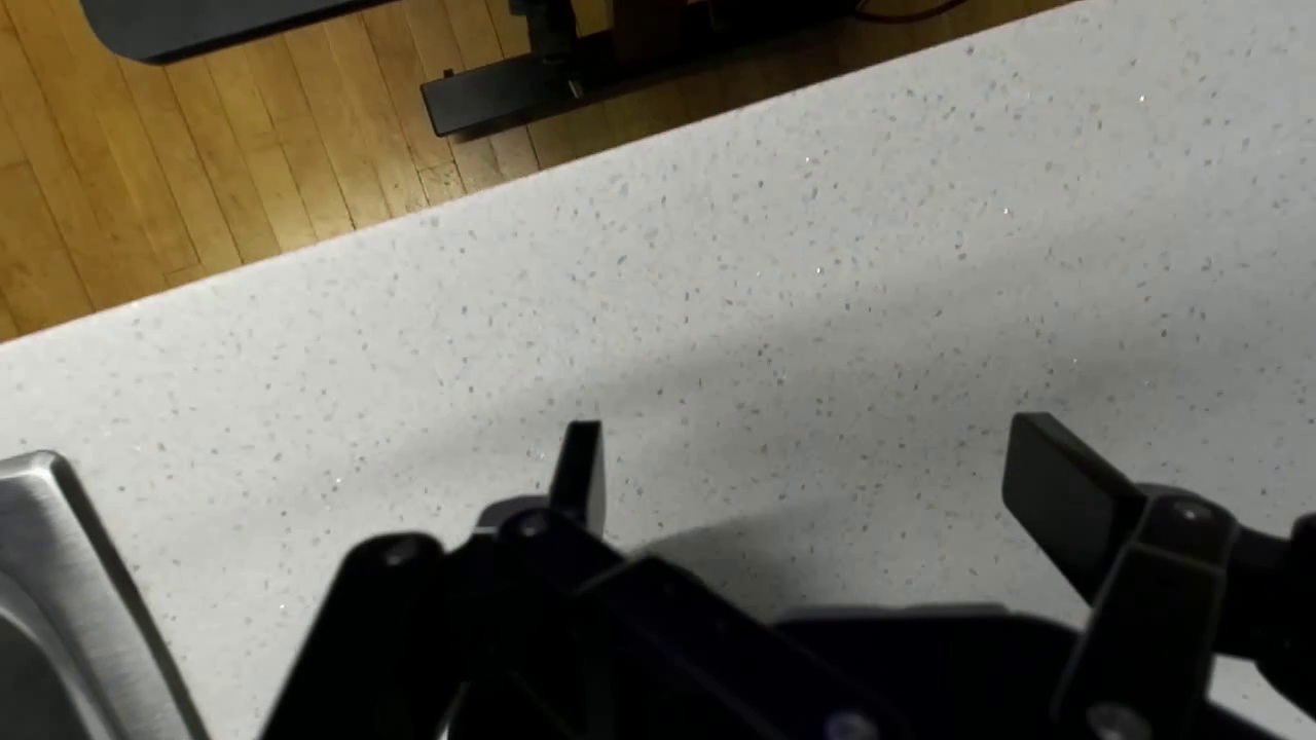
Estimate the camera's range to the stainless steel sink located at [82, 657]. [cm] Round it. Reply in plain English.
The camera sees the stainless steel sink located at [82, 657] at a depth of 31 cm.
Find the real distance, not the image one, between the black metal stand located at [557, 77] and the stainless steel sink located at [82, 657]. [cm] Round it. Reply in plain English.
The vector from the black metal stand located at [557, 77] to the stainless steel sink located at [82, 657] has a length of 89 cm.
